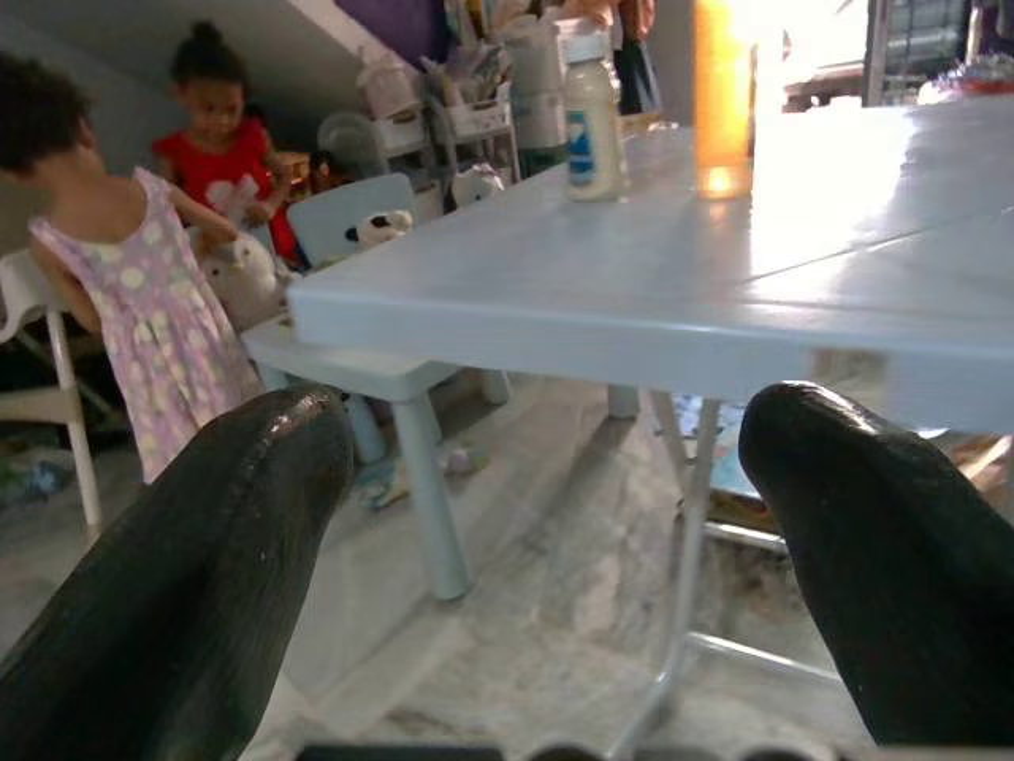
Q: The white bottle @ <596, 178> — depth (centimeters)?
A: 60.1 cm.
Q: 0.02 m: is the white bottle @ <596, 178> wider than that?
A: Yes.
